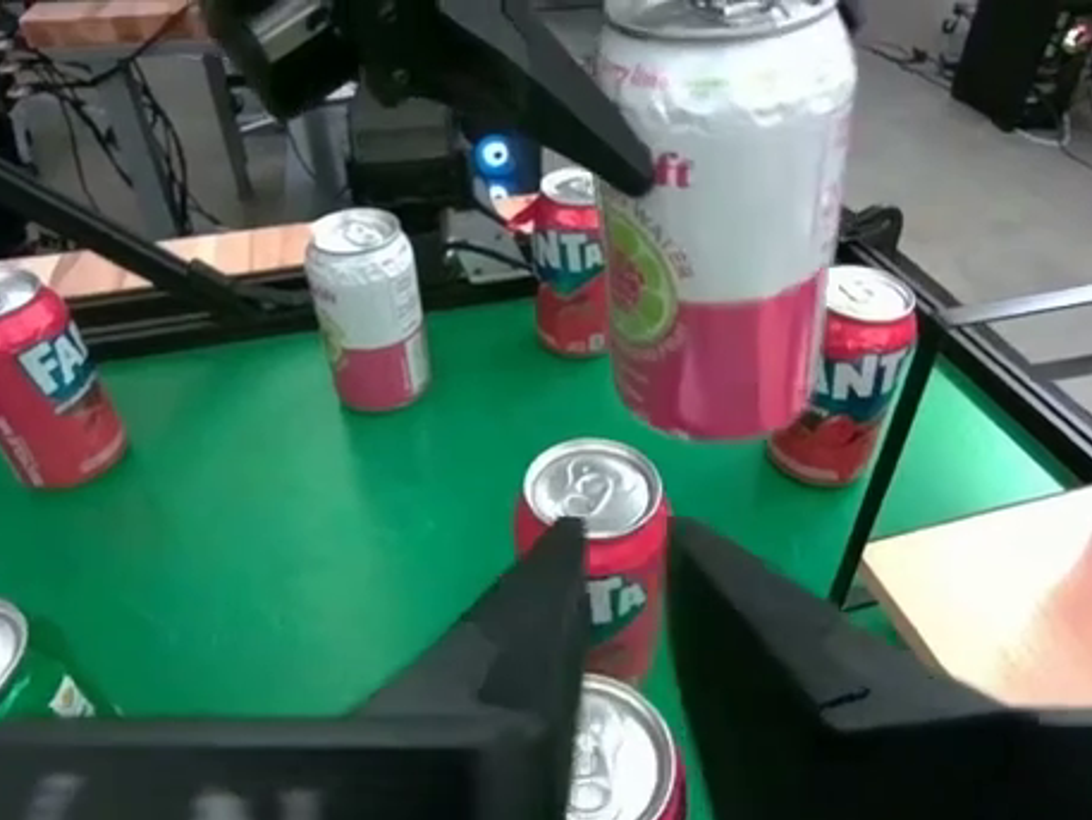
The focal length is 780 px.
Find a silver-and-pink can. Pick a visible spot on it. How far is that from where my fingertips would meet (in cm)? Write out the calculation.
Where the fingertips would meet: pixel (641, 560), depth ≈ 10.9 cm
Silver-and-pink can: pixel (362, 266), depth ≈ 45.2 cm
Forward = object depth - fingertip depth = 45.2 - 10.9 = 34.3 cm
Right of the fingertips ≈ -12.9 cm
Down from the fingertips ≈ -11.2 cm
Straight-line distance = √(forward² + right² + down²) = √(34.3² + (-12.9)² + (-11.2)²) = 38.3 cm
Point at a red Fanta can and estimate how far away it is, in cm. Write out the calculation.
Position in the image: (823, 445)
Edges: (810, 481), (883, 274)
Span in the image = √((883 - 810)² + (481 - 274)²) = 219 px
Real span ≈ 12.6 cm
Depth = focal length · real span / span in the image = 780 · 12.6 / 219 = 44.9 cm
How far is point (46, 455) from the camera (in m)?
0.448
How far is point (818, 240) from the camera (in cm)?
19.5
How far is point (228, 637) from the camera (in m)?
0.395
